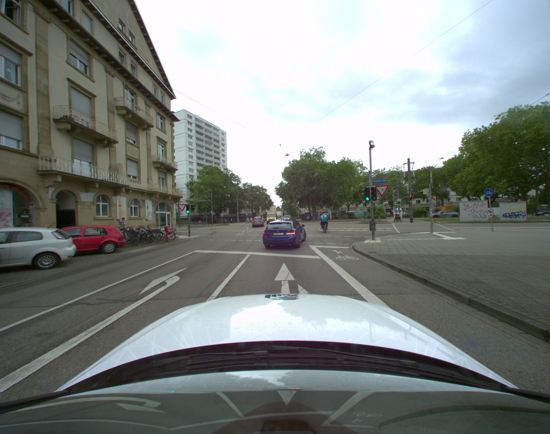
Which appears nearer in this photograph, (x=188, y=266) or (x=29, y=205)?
(x=188, y=266)

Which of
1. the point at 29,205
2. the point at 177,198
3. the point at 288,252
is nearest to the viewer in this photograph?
the point at 288,252

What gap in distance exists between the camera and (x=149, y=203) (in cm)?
2262

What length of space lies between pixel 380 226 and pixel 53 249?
914 inches

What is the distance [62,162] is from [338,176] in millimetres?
52289

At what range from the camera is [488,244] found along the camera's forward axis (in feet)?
26.2

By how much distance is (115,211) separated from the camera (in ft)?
59.2

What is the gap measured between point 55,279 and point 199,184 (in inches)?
2938

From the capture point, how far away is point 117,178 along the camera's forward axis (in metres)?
17.2

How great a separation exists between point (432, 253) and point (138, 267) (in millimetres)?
10061

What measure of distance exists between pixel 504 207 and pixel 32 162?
3676 cm

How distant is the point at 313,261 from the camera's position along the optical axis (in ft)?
23.4

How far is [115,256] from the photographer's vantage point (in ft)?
32.6

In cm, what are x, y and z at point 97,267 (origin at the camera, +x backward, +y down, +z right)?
(-782, 194, -687)

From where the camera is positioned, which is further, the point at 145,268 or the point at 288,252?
the point at 288,252

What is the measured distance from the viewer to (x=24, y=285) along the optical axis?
584 cm

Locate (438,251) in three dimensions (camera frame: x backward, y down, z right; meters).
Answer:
(-7.22, 1.22, 5.60)

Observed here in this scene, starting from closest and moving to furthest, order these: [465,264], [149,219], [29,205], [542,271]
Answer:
[542,271] → [465,264] → [29,205] → [149,219]

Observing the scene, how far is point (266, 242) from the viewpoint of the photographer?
32.3ft

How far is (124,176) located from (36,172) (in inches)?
245

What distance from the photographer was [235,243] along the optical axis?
13.0 metres

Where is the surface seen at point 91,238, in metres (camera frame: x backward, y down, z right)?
(-10.01, 1.11, -9.10)
